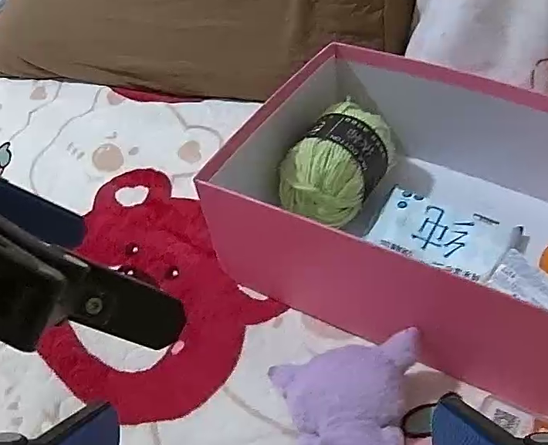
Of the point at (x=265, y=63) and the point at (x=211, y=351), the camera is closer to the point at (x=211, y=351).
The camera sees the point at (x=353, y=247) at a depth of thirty-three centimetres.
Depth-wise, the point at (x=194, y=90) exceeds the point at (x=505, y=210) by sixteen centimetres.
